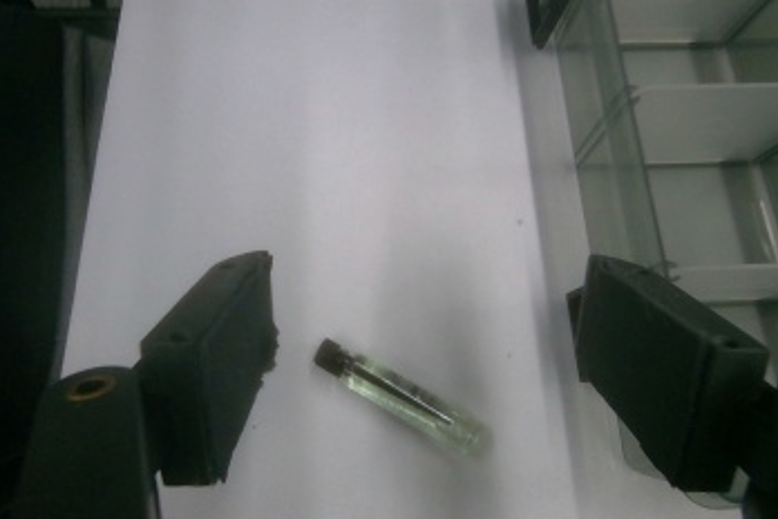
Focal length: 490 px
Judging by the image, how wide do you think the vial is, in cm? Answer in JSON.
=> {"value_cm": 1.0}
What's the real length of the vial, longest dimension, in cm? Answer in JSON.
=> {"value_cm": 5.5}
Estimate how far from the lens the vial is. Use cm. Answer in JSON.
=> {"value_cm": 14.2}
